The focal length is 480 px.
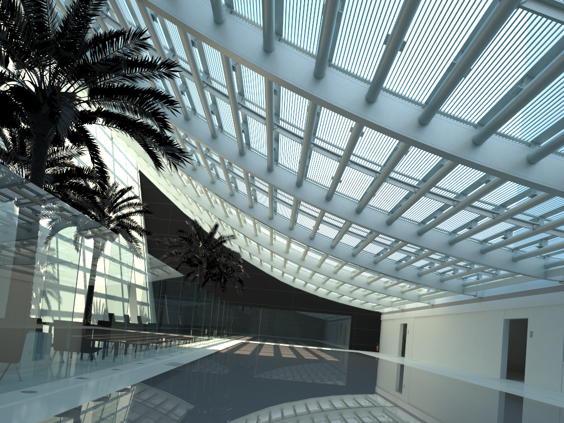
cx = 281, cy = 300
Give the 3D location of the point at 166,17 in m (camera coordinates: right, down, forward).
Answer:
(-1.97, -4.83, 8.18)

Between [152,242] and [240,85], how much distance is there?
29.7 m

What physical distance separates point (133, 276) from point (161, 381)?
10.3 ft

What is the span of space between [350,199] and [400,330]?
20.3 metres

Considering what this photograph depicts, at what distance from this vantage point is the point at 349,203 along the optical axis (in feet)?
46.2

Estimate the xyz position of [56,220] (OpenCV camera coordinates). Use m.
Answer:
(-3.22, -1.15, 6.85)

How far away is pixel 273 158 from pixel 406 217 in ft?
14.1

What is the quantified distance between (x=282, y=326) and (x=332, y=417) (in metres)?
30.8

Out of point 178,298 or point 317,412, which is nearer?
point 317,412

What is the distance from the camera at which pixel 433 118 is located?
8000mm

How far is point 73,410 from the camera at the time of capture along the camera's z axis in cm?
544

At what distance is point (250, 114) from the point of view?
11.2m

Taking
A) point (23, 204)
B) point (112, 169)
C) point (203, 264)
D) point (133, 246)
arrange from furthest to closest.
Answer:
point (112, 169) > point (203, 264) > point (133, 246) > point (23, 204)

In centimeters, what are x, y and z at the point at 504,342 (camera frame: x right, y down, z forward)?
(839, 158, 1809)

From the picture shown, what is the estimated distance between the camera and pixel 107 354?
9.52 meters

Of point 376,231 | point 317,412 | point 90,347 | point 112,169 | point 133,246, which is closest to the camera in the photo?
point 317,412

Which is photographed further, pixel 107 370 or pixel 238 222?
pixel 238 222

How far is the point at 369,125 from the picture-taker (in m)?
8.12

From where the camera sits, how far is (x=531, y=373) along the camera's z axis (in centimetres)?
1587

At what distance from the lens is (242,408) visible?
6.57 meters

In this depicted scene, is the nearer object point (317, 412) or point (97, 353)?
point (317, 412)

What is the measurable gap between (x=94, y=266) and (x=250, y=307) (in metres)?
29.0

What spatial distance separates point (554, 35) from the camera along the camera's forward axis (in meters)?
24.5
